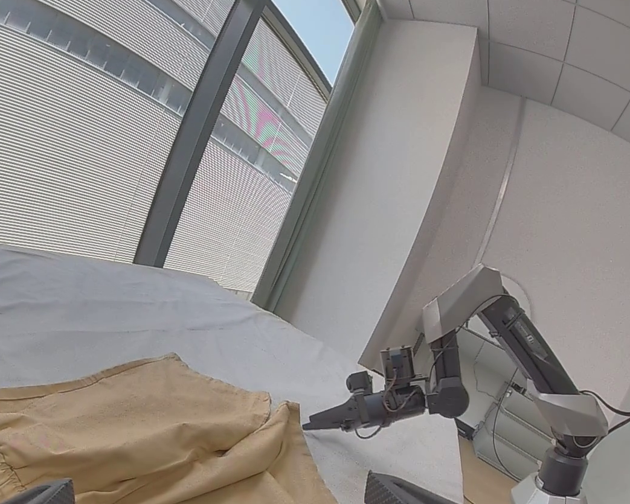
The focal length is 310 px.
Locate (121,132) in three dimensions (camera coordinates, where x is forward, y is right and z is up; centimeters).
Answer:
(121.9, -81.5, 58.5)

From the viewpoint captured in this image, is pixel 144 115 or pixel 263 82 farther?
pixel 263 82

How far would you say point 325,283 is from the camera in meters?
2.346

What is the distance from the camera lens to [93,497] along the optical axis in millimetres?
157

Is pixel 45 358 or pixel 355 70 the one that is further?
pixel 355 70

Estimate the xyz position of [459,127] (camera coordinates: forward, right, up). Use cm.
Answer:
(236.8, 110.8, 94.9)

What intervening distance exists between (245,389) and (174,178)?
1245mm

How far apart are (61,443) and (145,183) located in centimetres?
148.6

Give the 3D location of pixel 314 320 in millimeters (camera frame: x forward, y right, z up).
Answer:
(2319, 5, -497)

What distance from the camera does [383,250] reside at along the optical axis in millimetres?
2277

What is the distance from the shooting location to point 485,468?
76.38 inches

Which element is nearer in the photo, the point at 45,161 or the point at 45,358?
the point at 45,358

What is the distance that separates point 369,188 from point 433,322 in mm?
1935

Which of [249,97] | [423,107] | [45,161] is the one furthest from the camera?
[423,107]

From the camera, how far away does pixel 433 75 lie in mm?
2336

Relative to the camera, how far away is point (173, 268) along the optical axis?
1622 mm

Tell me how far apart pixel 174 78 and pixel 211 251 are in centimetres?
99.6

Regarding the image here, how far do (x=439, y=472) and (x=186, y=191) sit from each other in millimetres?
1512

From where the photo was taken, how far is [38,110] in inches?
33.43

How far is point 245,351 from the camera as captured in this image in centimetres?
80.4

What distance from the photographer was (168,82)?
136.1 cm

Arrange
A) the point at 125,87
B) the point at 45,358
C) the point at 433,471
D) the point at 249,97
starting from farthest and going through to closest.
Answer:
the point at 249,97
the point at 125,87
the point at 433,471
the point at 45,358

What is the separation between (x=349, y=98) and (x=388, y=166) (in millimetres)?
631
